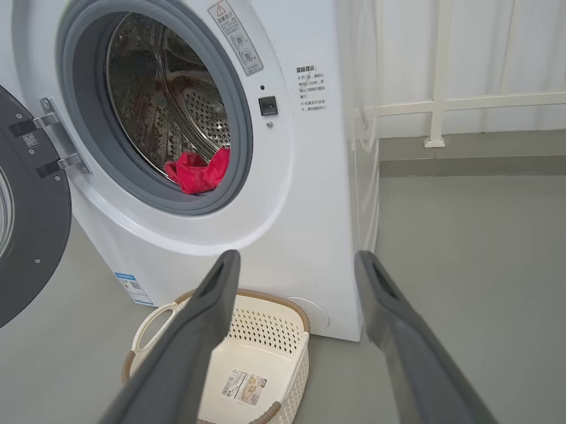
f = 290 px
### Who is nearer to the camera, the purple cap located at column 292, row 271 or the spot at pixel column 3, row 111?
Not in this picture.

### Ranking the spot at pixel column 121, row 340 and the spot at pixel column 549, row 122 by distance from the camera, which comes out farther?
The spot at pixel column 549, row 122.

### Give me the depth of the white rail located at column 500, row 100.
91.8 cm.

